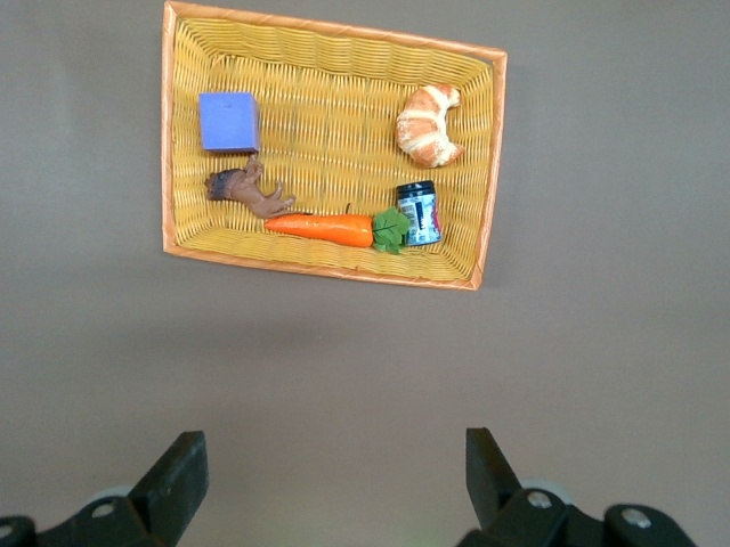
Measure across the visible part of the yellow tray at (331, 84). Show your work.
Physical size ≈ 39.5 cm
Edge pixels: (162, 127), (497, 173)
Size in pixels = √((497 - 162)² + (173 - 127)²) = 338 px
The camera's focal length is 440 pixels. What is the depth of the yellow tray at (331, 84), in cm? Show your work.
Depth = focal length × physical size / size in pixels = 440 × 39.5 / 338 = 51.4 cm
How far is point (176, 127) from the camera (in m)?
0.509
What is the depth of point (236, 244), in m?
0.556
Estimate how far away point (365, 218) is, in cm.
56.6
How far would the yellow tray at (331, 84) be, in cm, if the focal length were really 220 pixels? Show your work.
Depth = focal length × physical size / size in pixels = 220 × 39.5 / 338 = 25.7 cm
